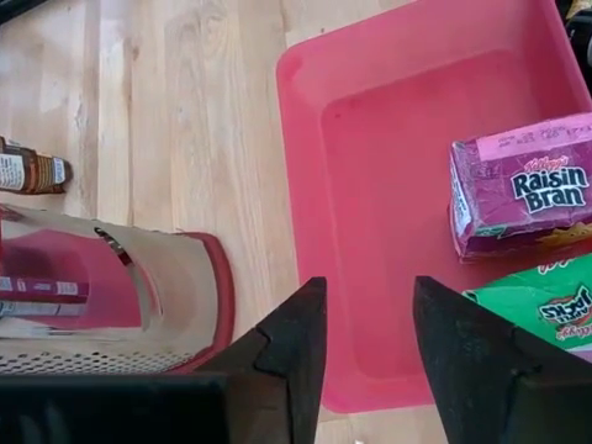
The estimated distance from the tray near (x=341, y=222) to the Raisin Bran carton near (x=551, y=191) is 18 centimeters.
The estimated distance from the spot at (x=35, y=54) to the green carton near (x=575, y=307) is 66 centimeters.
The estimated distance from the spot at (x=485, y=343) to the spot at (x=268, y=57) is 38 centimeters.
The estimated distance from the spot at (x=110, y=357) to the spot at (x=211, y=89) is 27 centimeters.
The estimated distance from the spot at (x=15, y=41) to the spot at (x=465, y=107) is 61 centimeters.
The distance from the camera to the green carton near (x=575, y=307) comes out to 14 centimeters.
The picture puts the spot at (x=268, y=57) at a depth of 40 centimeters.
